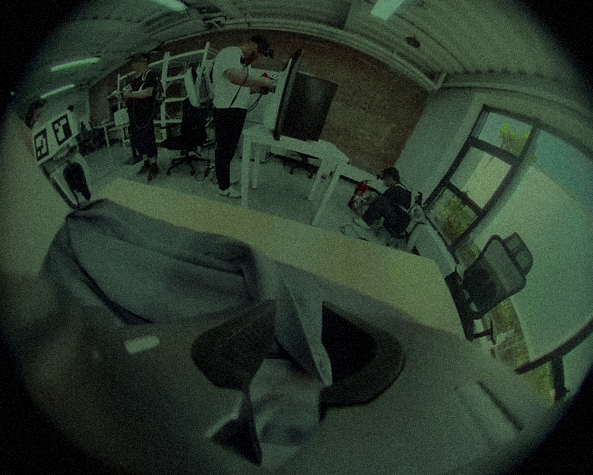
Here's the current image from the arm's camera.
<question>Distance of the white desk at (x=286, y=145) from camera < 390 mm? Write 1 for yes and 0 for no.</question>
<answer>0</answer>
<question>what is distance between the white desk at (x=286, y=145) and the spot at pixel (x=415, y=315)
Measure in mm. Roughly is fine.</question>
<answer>1085 mm</answer>
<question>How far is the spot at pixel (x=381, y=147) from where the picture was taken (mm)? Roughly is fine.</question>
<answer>2308 mm</answer>
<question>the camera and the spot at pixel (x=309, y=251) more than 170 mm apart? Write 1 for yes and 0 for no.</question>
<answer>1</answer>
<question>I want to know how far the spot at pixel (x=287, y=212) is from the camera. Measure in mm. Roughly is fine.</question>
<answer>1538 mm</answer>
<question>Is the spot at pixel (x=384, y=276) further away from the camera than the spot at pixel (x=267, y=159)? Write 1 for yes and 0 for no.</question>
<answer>0</answer>
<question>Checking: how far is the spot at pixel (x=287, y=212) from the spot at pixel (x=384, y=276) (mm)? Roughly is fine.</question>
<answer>1369 mm</answer>
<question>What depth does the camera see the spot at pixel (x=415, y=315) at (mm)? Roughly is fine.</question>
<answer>198 mm</answer>
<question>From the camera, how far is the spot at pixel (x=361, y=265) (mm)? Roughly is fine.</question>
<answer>254 mm</answer>
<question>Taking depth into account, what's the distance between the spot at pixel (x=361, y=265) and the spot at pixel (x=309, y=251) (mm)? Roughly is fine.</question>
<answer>104 mm</answer>
